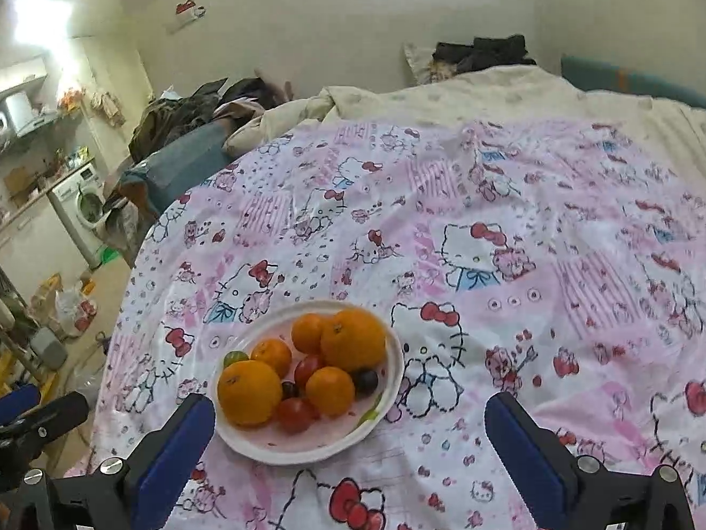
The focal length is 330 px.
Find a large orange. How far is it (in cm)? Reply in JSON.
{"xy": [248, 386], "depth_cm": 27.2}
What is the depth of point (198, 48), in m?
1.145
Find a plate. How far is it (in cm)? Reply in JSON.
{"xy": [269, 445], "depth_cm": 27.1}
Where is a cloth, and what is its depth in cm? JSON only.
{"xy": [604, 321], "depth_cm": 25.8}
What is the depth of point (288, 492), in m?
0.245
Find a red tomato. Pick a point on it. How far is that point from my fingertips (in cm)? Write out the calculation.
Where the fingertips would meet: at (352, 393), depth ≈ 12.9 cm
Red tomato: at (296, 413), depth ≈ 28.1 cm
Forward = object depth − fingertip depth = 28.1 − 12.9 = 15.2 cm
Right of the fingertips ≈ -4.9 cm
Down from the fingertips ≈ 6.2 cm
Distance = √(forward² + right² + down²) = √(15.2² + (-4.9)² + 6.2²) = 17.1 cm
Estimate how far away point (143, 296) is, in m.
0.490
